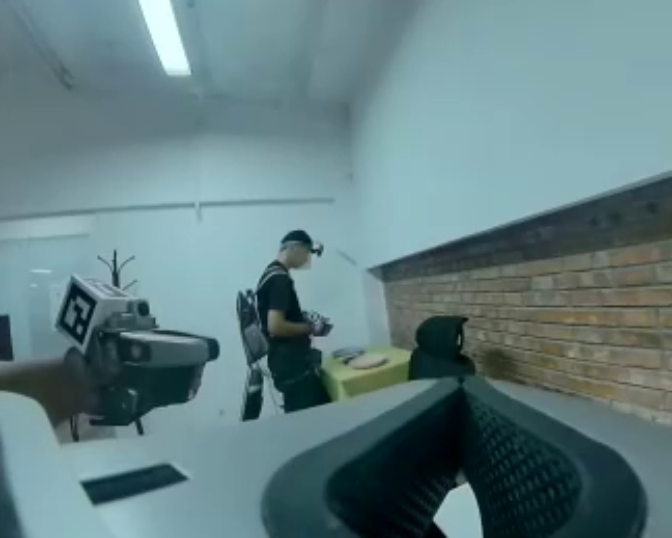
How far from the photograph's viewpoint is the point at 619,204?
0.58 m

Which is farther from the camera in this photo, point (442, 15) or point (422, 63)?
point (422, 63)

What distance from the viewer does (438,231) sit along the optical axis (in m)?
1.39

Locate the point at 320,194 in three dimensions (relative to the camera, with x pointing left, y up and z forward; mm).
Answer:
(165, 694, 3013)

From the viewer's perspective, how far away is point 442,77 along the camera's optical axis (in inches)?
46.89

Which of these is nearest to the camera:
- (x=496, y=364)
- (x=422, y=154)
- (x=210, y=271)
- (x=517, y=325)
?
(x=517, y=325)

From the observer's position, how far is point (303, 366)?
79.10 inches

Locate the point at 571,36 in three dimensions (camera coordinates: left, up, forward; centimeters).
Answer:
(-55.2, 60.4, 50.6)

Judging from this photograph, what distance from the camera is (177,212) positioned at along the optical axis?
9.332 ft

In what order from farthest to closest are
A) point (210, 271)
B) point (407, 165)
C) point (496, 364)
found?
1. point (210, 271)
2. point (407, 165)
3. point (496, 364)

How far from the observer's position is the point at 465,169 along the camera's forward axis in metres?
1.10

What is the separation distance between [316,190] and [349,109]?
952 millimetres

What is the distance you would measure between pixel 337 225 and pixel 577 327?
7.945 feet

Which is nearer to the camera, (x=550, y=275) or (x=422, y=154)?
(x=550, y=275)

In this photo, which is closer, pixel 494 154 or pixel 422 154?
pixel 494 154

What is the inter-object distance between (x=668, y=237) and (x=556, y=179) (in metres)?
0.34

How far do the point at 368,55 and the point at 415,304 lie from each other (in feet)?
6.65

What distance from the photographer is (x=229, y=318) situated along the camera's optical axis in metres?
2.82

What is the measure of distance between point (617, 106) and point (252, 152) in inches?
116.87

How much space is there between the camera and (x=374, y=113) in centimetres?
225.6

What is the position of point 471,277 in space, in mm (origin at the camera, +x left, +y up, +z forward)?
(-638, -52, 1411)

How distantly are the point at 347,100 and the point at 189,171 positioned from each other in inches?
64.57

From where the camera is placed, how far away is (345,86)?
273.3 centimetres
